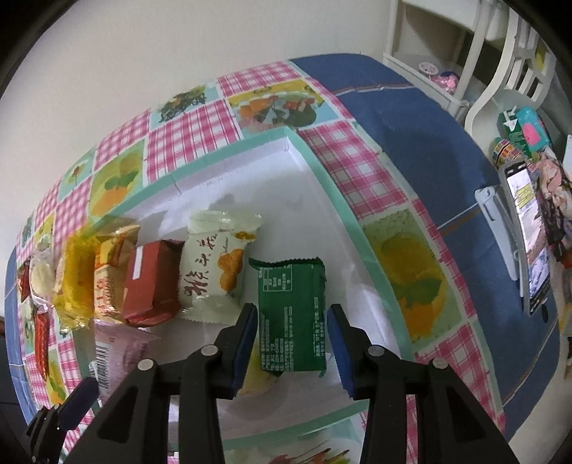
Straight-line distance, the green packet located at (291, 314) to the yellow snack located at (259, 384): 5.2 cm.
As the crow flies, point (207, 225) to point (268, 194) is 6.0 cm.
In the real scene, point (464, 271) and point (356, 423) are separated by 16.0 cm, point to point.
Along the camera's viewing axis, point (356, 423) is 12.4 cm out.
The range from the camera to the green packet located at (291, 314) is 13.0 cm.
